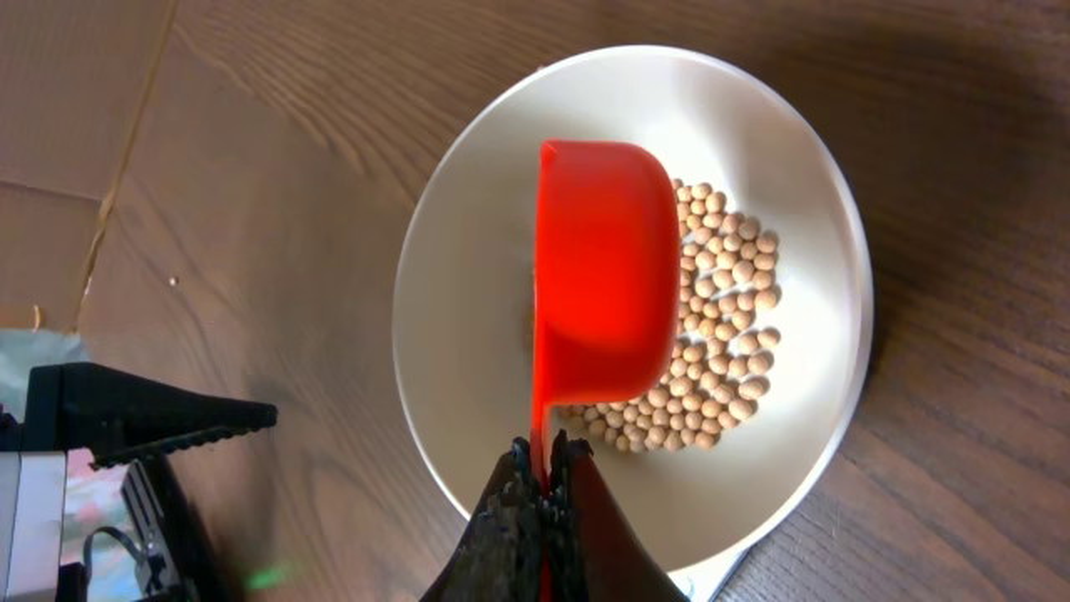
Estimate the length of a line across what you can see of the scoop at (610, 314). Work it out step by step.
Real span ≈ 2.5 cm
Opposite edges: (535, 312), (674, 316)
Span in the image = √((674 - 535)² + (316 - 312)²) = 139 px
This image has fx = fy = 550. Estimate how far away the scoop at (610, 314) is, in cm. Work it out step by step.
Distance = focal length × real span / span in the image = 550 × 2.5 / 139 = 9.9 cm
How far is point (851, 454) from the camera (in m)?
0.211
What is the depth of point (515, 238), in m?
0.246
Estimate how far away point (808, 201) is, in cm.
16.1
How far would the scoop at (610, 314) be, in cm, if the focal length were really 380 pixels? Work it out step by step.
Distance = focal length × real span / span in the image = 380 × 2.5 / 139 = 6.8 cm
